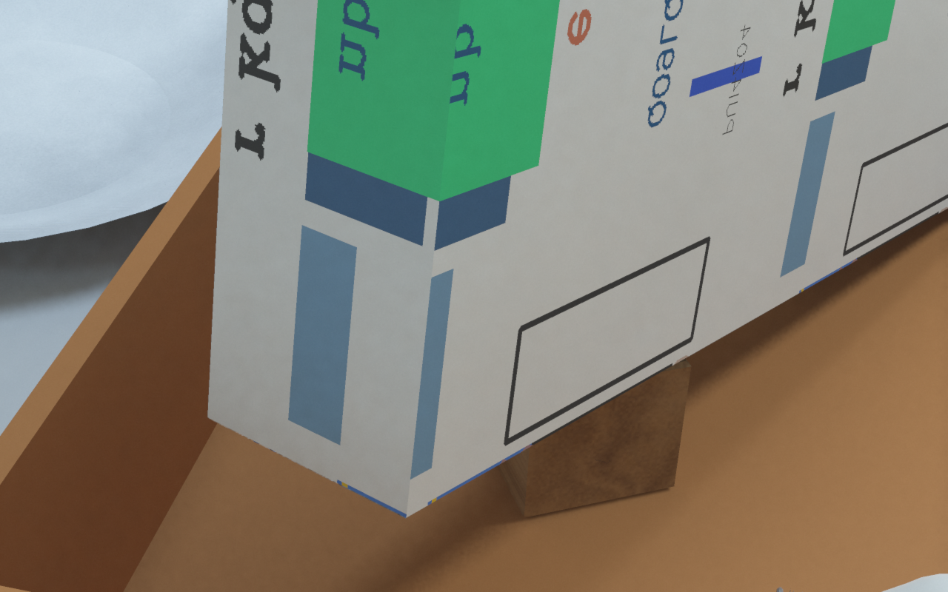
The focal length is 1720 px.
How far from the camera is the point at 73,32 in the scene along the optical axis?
62.3 cm

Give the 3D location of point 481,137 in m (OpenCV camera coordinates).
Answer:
(0.001, -0.028, 0.299)

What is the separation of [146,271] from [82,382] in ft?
0.119

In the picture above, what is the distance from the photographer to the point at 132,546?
1.316 ft

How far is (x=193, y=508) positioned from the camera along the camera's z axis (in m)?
0.424

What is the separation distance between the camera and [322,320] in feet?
1.052

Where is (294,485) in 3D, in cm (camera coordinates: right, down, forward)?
(-4.5, 4.8, 43.3)

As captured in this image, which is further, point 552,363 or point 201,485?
point 201,485

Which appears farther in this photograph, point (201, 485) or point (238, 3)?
point (201, 485)

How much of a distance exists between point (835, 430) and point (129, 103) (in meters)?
0.269

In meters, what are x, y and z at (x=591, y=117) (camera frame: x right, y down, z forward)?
(0.022, -0.034, 0.328)

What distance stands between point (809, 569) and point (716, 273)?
78 mm

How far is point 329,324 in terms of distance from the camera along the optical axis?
1.049 ft

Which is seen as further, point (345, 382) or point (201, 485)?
point (201, 485)

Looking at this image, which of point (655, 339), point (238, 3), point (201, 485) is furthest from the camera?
point (201, 485)

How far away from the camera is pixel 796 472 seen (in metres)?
0.444

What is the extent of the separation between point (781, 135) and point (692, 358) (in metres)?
0.099

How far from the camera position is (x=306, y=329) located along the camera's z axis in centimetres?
32.4

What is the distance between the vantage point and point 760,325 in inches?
19.54

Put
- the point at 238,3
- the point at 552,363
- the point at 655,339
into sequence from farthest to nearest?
the point at 655,339
the point at 552,363
the point at 238,3

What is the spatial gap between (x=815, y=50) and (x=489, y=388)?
5.05 inches

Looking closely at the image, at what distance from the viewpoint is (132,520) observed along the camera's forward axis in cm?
39.9

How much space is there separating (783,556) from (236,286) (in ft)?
0.533
